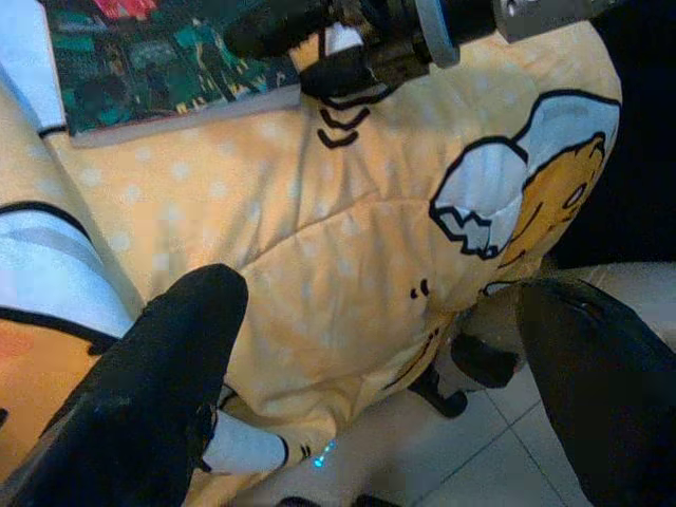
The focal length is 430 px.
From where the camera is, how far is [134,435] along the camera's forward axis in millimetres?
58

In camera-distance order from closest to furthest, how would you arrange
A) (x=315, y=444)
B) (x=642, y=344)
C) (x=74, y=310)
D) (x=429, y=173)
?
(x=642, y=344), (x=74, y=310), (x=429, y=173), (x=315, y=444)

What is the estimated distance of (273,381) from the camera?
0.966ft

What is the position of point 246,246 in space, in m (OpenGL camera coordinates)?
(-0.056, 0.005, -0.257)

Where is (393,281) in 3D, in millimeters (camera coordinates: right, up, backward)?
(39, -19, -321)

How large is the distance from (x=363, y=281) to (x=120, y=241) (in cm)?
15.5

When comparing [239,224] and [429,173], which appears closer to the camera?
[239,224]

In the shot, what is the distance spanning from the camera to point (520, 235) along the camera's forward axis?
0.415 m

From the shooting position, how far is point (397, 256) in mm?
313

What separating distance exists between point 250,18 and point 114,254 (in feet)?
0.474

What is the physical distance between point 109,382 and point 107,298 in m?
0.172

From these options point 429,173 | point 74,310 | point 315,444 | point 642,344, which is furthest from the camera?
point 315,444

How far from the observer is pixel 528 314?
0.319 feet

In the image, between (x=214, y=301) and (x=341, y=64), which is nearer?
(x=214, y=301)

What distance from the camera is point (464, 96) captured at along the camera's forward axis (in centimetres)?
31.8

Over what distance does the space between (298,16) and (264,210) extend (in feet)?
0.352

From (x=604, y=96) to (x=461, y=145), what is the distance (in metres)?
0.183

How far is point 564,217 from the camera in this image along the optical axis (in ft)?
1.492

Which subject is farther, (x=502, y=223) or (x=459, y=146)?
(x=502, y=223)

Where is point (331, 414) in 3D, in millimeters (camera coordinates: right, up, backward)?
(-8, -137, -373)

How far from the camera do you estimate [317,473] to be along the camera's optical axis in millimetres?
738

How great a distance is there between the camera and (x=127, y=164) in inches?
9.84

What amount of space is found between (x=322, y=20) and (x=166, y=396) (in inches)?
8.25
